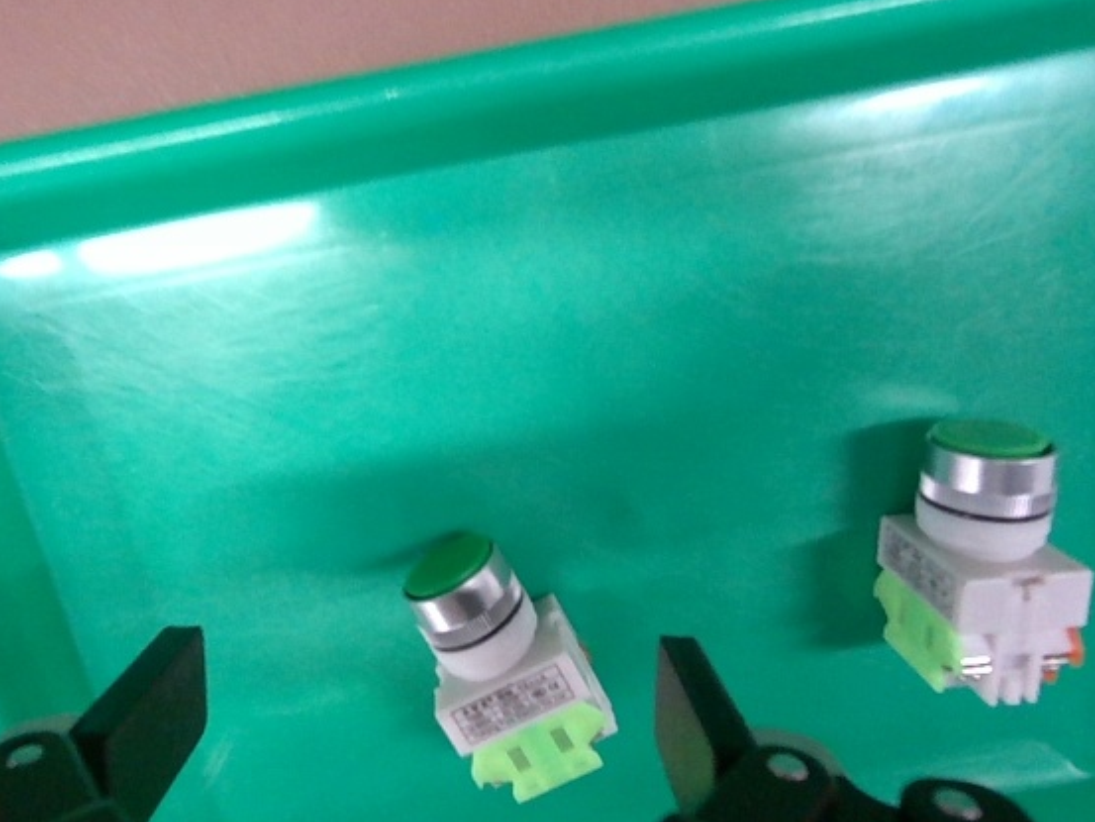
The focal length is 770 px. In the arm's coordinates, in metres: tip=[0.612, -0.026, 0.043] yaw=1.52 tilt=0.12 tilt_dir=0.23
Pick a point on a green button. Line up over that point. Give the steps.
Green button: at (503, 668)
Where the gripper would land: (433, 629)
Gap right in the picture: about 0.018 m
Gap up in the picture: about -0.011 m
Picture right, in the arm's axes = (cos(yaw), sin(yaw)) = (cos(1.52), sin(1.52)) = (0.051, 0.999)
Picture up, in the arm's axes = (-sin(yaw), cos(yaw)) = (-0.999, 0.051)
Move = gap right * picture right + gap up * picture up = 0.018 * (0.051, 0.999) + (-0.011) * (-0.999, 0.051) = (0.012, 0.017) m
Target = tip + move = (0.612, -0.026) + (0.012, 0.017) = (0.624, -0.009) m
Distance to move = sqrt(0.012^2 + 0.017^2) = 0.021 m
Already lined up (within 0.02 m)? 0.021 >= 0.02, so no
